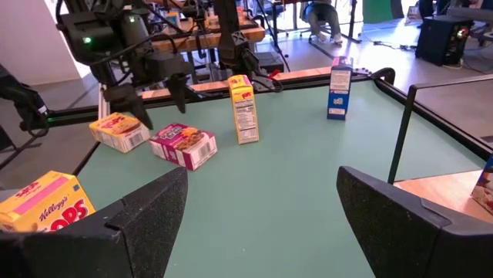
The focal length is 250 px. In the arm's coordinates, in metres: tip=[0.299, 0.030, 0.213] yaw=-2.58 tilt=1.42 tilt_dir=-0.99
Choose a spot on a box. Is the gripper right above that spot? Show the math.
Box: pixel (183, 145)
Going straight down, the gripper lands: below the picture
Offset right in the picture ≈ -0.145 m
Offset up in the picture ≈ 0.317 m
Picture right, in the arm's axes = (cos(yaw), sin(yaw)) = (cos(-2.58), sin(-2.58)) = (-0.846, -0.533)
Picture up, in the arm's axes = (-sin(yaw), cos(yaw)) = (0.533, -0.846)
Move = offset right × picture right + offset up × picture up = -0.145 × (-0.846, -0.533) + 0.317 × (0.533, -0.846) = (0.292, -0.191) m
Goal = tip + move = (0.299, 0.030) + (0.292, -0.191) = (0.591, -0.161) m
Distance to move = √(0.292² + (-0.191)²) = 0.349 m
Lined up (within 0.02 m)? 0.349 ≥ 0.02, so no
